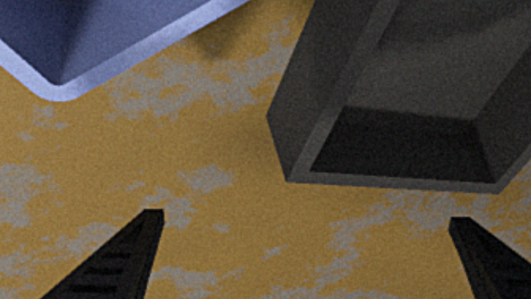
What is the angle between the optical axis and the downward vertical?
48°.

